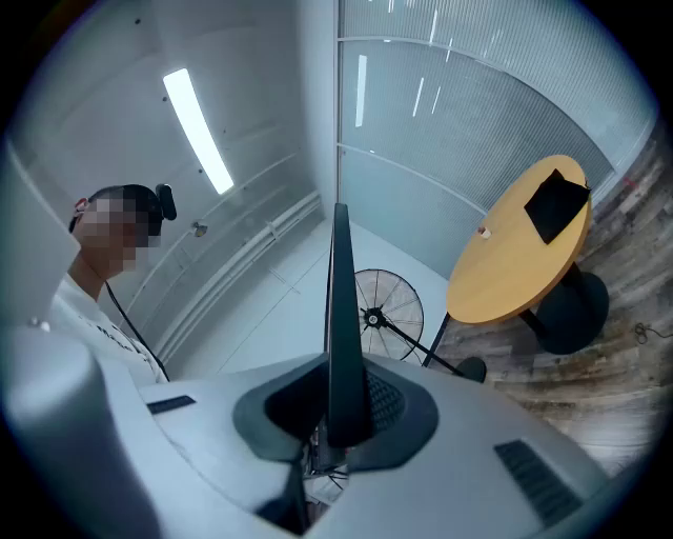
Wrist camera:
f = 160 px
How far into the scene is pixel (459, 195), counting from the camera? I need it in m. The camera is 1.17 meters from pixel (459, 195).
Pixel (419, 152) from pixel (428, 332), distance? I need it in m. Just about 1.97 meters.
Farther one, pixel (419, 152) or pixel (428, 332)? It would be pixel (428, 332).
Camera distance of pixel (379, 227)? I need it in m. Depth: 2.19 meters.
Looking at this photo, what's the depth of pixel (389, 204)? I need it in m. Somewhere near 1.80 meters.
